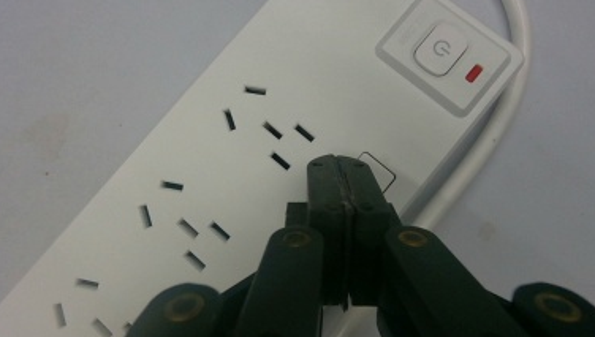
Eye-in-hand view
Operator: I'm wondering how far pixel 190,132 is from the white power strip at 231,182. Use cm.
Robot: ~2.4cm
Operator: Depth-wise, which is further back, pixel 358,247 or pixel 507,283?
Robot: pixel 507,283
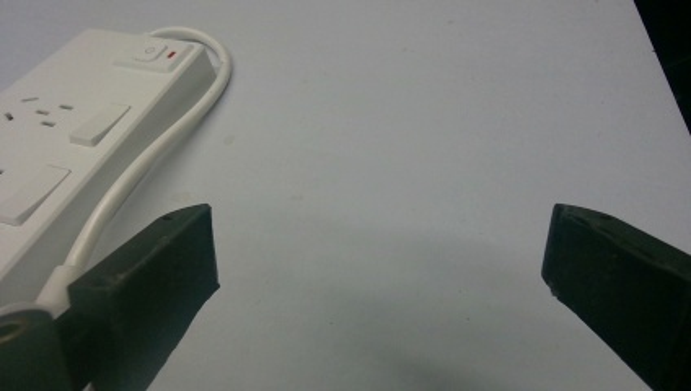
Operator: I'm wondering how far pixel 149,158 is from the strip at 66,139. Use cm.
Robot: ~4.0cm
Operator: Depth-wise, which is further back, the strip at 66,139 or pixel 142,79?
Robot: pixel 142,79
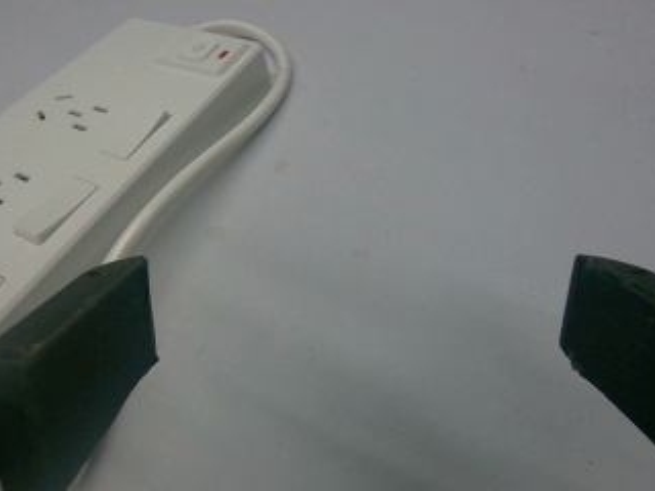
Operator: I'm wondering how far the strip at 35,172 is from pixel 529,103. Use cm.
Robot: ~21.7cm
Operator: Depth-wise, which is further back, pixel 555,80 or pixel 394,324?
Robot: pixel 555,80
